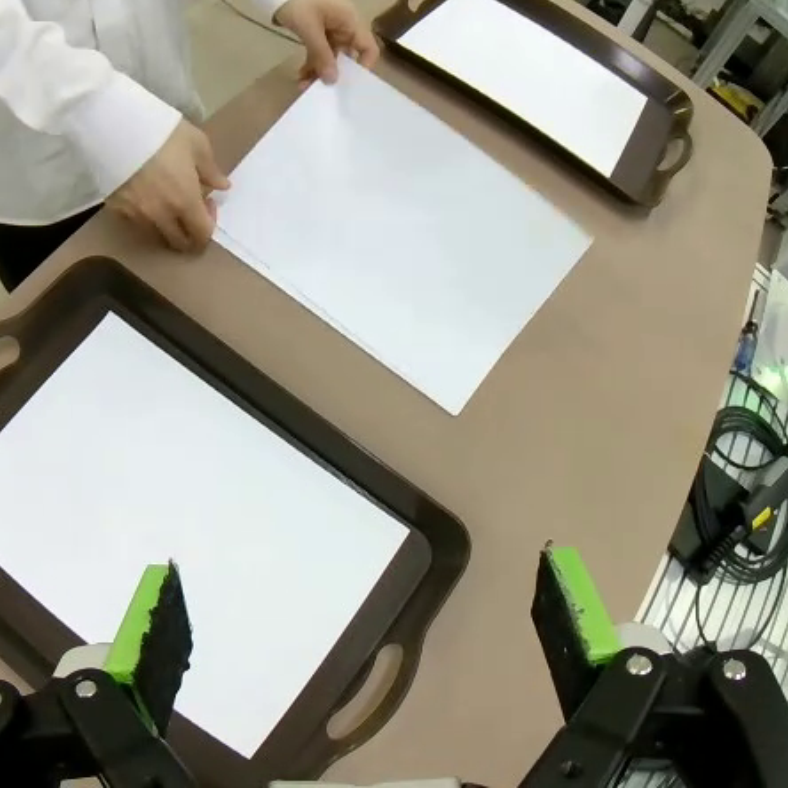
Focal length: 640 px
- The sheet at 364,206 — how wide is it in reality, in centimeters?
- About 31.2 cm, judging by the image.
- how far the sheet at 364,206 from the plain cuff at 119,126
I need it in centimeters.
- Approximately 24.9 cm.
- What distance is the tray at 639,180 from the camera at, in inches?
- Roughly 26.8 in from the viewpoint.
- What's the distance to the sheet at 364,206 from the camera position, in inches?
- About 23.5 in.
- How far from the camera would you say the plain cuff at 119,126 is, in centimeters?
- Maybe 43.6 cm.
